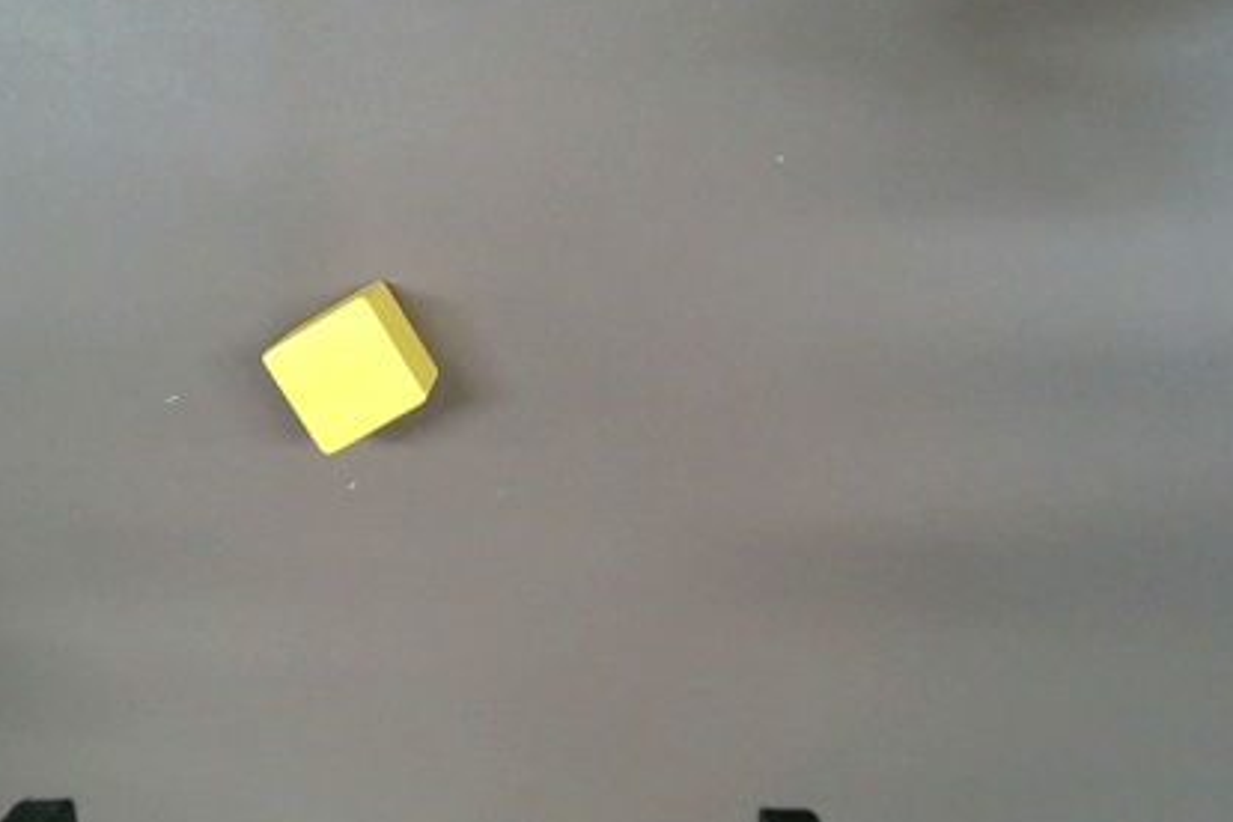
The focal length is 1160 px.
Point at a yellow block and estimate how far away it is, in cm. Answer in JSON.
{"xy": [355, 367], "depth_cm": 45.4}
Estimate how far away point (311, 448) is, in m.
0.515
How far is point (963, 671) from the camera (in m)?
0.517
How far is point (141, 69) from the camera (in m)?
0.480
